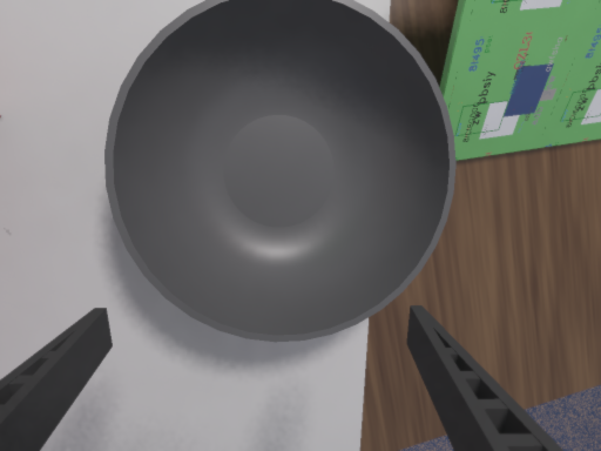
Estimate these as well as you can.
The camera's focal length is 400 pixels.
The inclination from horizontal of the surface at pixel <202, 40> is 65 deg.
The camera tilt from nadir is 13 deg.
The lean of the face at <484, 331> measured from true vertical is 90 deg.
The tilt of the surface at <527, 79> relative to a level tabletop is 32 deg.
